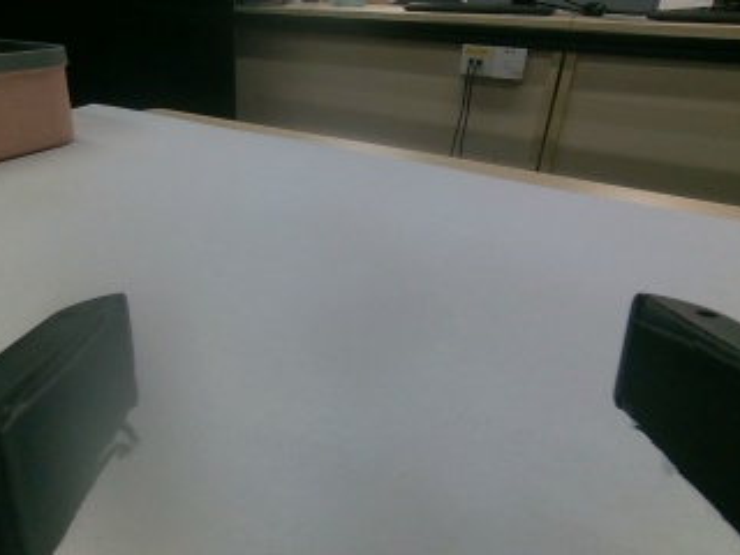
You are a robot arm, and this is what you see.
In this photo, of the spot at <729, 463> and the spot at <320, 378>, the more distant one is the spot at <320, 378>.
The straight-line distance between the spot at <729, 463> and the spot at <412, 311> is 7 inches.
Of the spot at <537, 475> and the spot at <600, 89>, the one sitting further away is the spot at <600, 89>.
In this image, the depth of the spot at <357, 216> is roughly 14 inches.
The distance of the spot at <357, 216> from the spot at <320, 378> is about 7 inches.
